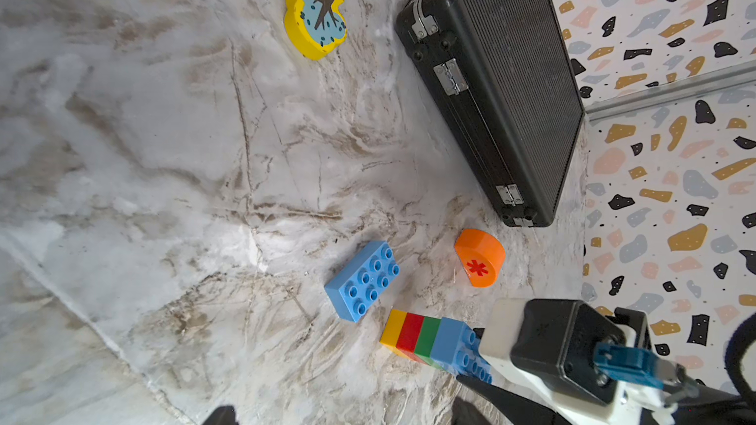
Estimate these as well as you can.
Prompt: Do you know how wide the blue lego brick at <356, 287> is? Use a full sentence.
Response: The real width of the blue lego brick at <356, 287> is roughly 1.4 in.

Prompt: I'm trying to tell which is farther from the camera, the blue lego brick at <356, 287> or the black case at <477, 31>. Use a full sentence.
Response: Of the blue lego brick at <356, 287> and the black case at <477, 31>, the one farther from the camera is the black case.

